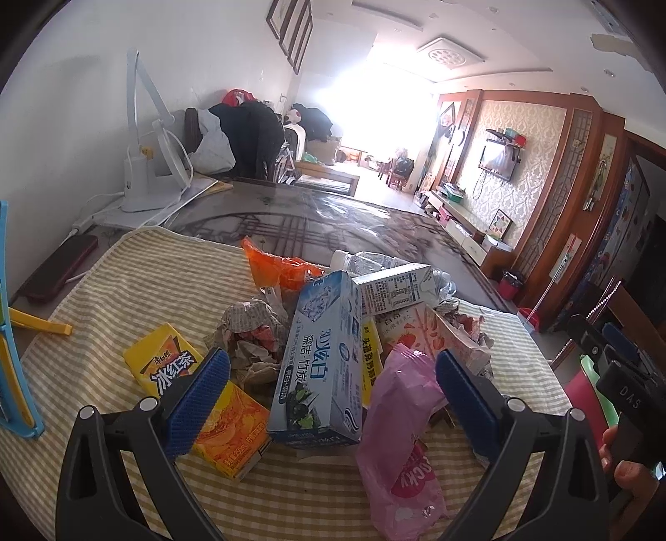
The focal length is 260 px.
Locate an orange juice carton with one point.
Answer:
(229, 429)

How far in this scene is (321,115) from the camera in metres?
2.98

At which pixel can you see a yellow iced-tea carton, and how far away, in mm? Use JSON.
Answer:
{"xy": [167, 362], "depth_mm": 142}

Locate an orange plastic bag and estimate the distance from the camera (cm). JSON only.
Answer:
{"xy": [279, 266], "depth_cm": 26.8}

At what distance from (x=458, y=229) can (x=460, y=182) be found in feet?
3.97

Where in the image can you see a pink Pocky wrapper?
(400, 425)

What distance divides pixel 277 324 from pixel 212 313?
10.3 cm

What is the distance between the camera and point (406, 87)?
150.42 inches

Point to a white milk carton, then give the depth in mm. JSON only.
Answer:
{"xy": [396, 287], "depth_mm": 266}

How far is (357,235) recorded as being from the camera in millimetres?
527

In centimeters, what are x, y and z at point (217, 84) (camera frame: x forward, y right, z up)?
(71.7, -46.1, 78.1)

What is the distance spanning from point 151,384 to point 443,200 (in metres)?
3.79

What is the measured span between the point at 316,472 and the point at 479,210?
3593 mm

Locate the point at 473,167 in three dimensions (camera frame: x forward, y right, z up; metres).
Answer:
(3.110, 2.084, 1.673)

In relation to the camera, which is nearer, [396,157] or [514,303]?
[514,303]

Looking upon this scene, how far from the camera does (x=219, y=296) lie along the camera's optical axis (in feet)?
0.93

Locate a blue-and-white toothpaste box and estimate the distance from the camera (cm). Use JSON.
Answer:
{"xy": [321, 358], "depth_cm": 14.5}

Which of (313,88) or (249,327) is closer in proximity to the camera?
(249,327)

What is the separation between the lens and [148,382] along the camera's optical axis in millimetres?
126

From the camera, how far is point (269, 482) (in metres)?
0.14

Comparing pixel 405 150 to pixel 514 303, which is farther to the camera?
pixel 405 150

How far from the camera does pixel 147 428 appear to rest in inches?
1.91

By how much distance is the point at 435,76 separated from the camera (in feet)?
10.30
